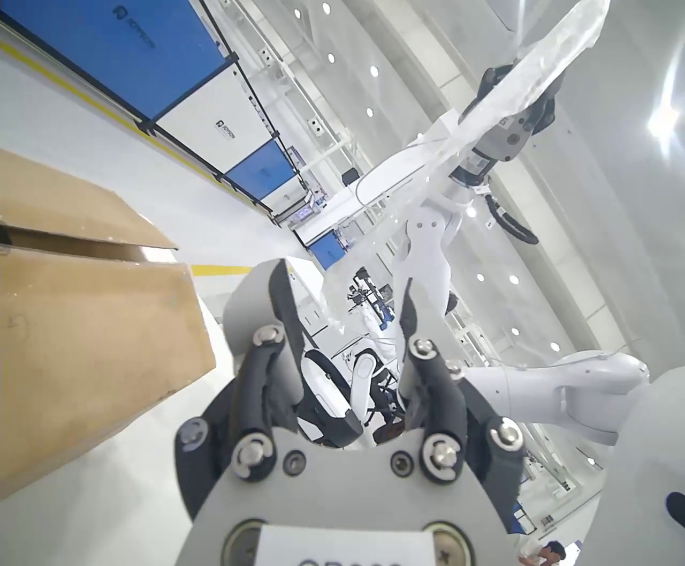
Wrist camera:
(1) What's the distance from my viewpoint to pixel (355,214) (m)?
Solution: Pixel (355,214) sits about 7.07 metres away.
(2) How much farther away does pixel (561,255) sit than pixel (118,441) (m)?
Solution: The gap is 5.76 metres.
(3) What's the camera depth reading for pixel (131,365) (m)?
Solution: 0.18 metres.
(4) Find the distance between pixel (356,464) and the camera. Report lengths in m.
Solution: Somewhere near 0.06 metres.
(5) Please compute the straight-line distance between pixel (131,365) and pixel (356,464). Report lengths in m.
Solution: Close to 0.20 metres.
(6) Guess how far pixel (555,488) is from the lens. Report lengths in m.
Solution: Close to 6.17 metres.
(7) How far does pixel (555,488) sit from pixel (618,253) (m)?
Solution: That's roughly 6.16 metres.
